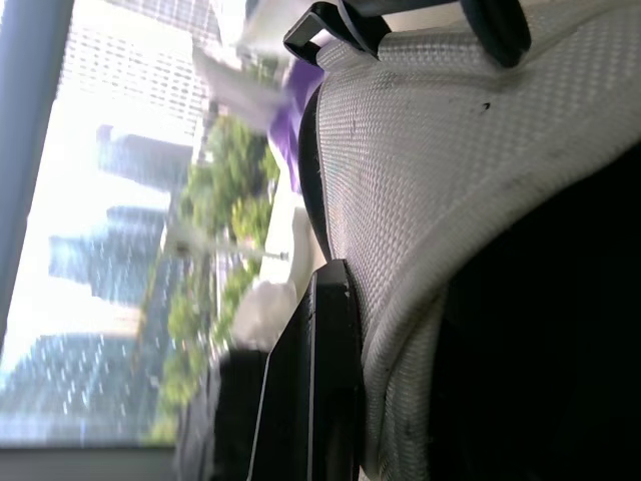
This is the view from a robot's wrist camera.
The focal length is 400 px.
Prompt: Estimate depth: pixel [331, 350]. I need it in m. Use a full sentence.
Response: From the look of it, pixel [331, 350] is 0.062 m from the camera.

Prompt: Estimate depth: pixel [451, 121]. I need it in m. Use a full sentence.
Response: From the look of it, pixel [451, 121] is 0.062 m from the camera.

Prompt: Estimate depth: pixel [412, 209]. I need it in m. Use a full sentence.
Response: From the look of it, pixel [412, 209] is 0.063 m from the camera.

